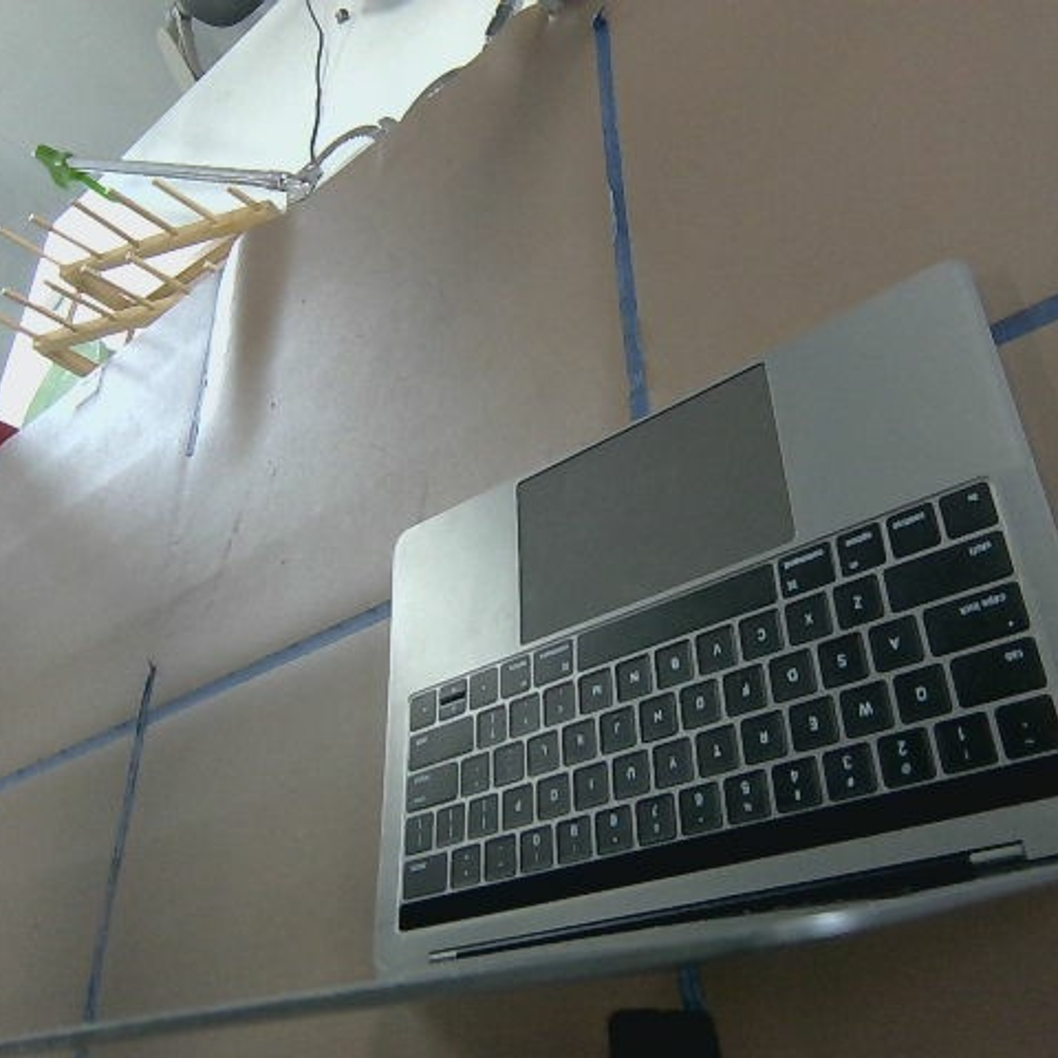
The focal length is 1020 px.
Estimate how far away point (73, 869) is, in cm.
63.6
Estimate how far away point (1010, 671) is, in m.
0.307
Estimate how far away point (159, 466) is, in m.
0.787
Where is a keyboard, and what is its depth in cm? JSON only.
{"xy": [847, 688], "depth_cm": 33.9}
